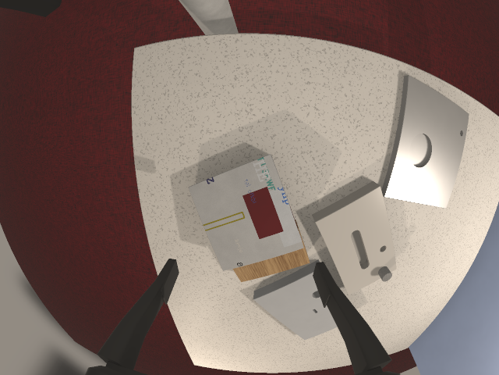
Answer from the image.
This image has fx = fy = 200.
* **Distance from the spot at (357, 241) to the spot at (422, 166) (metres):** 0.139 metres
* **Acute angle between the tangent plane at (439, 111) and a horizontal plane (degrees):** 0 degrees
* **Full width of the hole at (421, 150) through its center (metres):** 0.046 metres
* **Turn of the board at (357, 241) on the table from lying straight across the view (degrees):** 59 degrees
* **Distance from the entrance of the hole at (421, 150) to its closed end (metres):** 0.006 metres
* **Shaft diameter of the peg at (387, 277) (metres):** 0.018 metres
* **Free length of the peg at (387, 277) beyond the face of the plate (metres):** 0.016 metres
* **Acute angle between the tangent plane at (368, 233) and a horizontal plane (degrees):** 0 degrees
